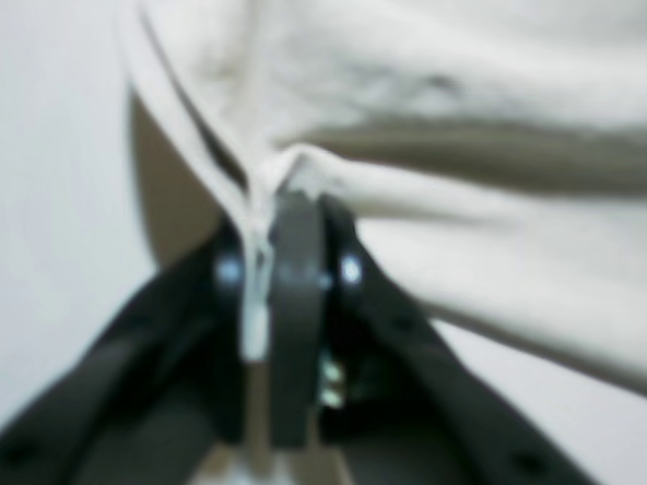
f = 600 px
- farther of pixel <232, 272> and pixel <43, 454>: pixel <232, 272>
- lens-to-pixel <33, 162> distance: 106 mm
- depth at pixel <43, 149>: 106 mm
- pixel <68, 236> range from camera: 107 mm
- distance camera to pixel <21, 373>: 108 mm
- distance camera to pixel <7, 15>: 104 mm
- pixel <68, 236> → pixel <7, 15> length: 41 mm
